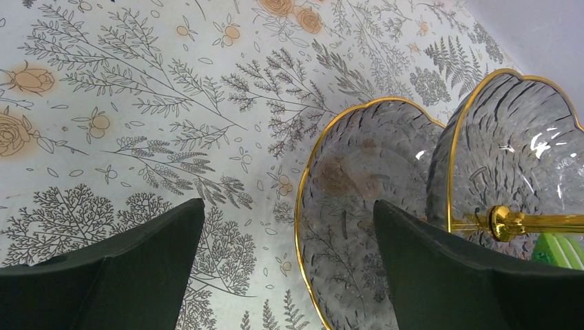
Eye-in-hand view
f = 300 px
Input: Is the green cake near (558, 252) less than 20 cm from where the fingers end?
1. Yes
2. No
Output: 1. Yes
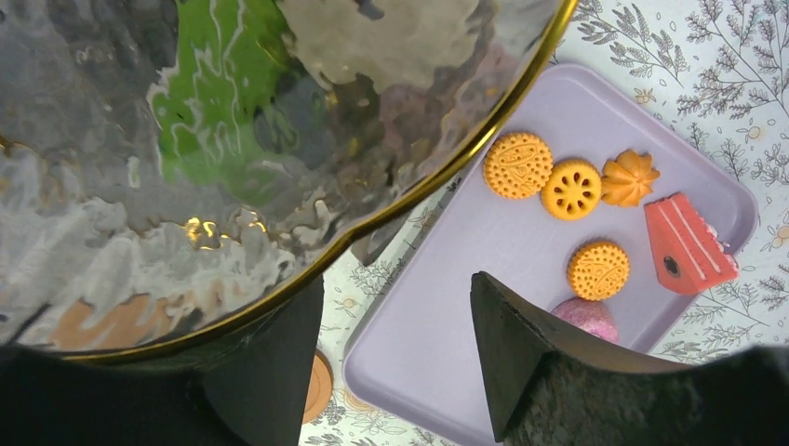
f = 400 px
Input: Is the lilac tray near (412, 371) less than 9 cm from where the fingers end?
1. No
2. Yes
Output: 1. No
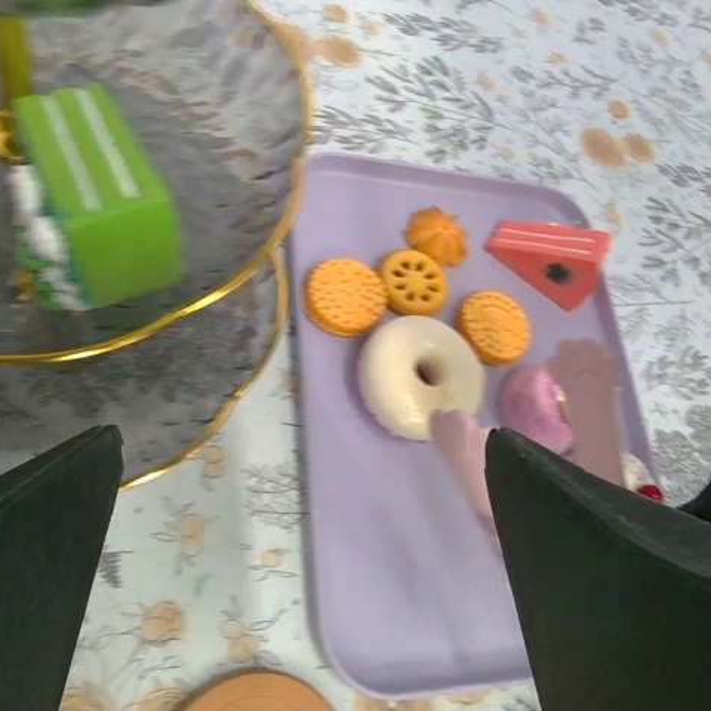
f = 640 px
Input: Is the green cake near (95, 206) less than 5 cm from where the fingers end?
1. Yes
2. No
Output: 2. No
